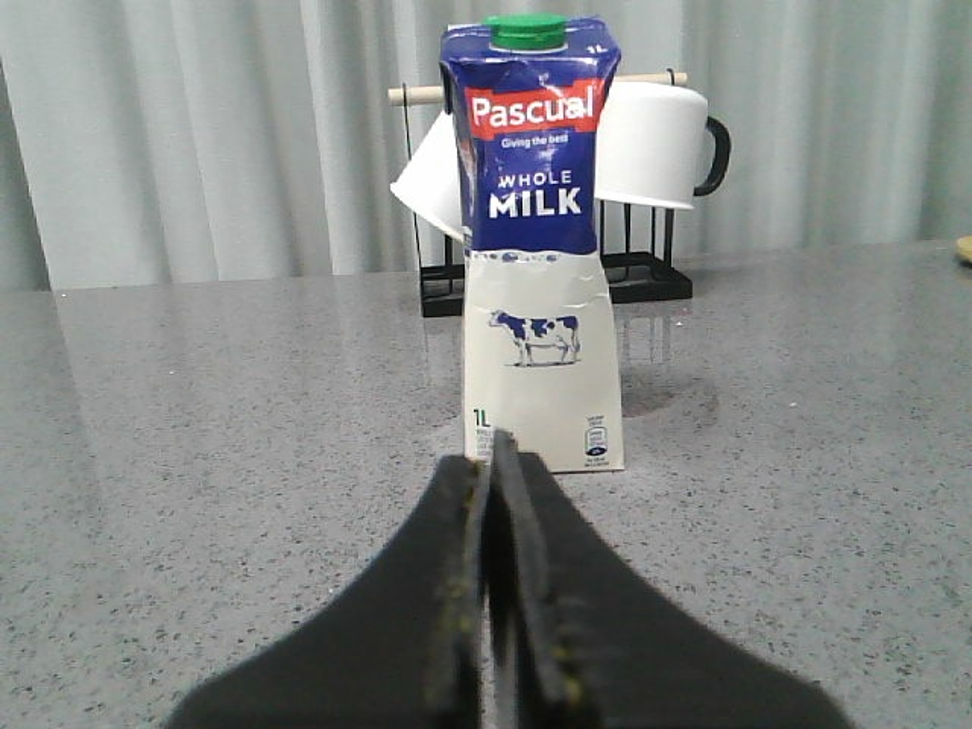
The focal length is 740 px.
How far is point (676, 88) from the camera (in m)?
0.55
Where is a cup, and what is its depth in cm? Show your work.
Pixel: (653, 125)
Endpoints: (655, 205), (670, 87)
Apparent size = √((670 − 655)² + (205 − 87)²) = 119 px
Real size ≈ 8.5 cm
Distance from the camera = focal length × real size / apparent size = 740 × 8.5 / 119 = 52.9 cm
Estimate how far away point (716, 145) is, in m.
0.61
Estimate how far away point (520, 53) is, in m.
0.29
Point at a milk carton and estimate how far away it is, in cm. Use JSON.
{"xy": [527, 76], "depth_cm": 29.2}
